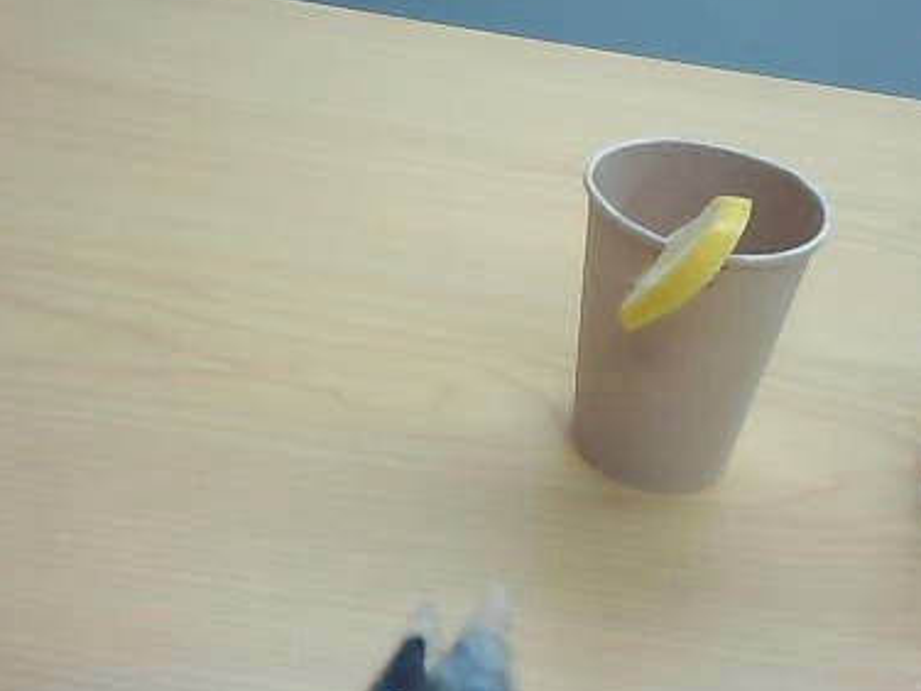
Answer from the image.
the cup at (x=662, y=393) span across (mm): 60
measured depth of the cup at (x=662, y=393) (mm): 327
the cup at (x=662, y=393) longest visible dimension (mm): 109
